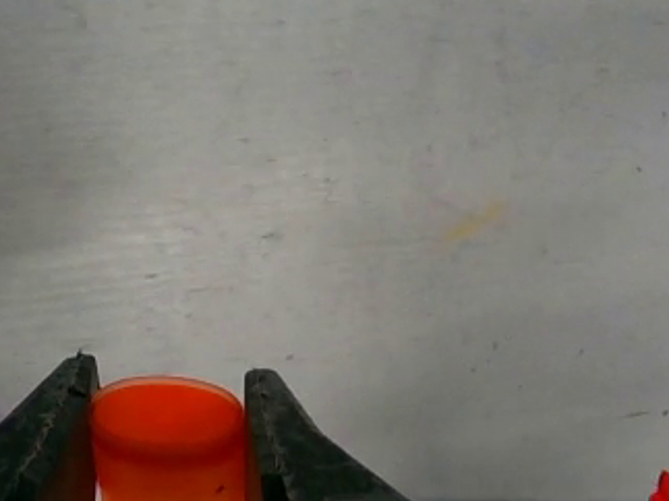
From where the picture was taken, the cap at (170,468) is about 13.2 centimetres away.
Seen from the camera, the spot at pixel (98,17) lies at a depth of 18.9 centimetres.
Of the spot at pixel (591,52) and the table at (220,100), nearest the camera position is the table at (220,100).
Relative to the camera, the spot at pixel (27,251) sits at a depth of 20.0 centimetres.
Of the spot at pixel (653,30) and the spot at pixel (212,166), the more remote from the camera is the spot at pixel (653,30).
